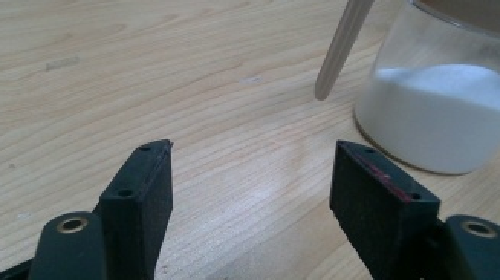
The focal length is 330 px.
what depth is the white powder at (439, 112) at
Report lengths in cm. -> Estimated at 15.9 centimeters.
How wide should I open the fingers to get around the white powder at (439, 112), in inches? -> I'd estimate 2.8 inches.
